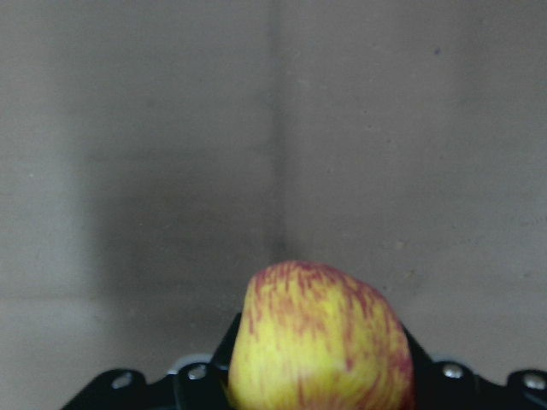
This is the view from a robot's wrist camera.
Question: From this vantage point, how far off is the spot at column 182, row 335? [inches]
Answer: 6.6 in

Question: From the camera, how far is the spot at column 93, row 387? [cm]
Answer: 10.3 cm

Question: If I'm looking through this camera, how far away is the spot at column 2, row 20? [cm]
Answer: 14.5 cm

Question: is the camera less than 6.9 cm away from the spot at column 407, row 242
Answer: nope

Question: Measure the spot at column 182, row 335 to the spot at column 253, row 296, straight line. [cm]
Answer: 5.9 cm

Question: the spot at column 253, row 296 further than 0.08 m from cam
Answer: yep

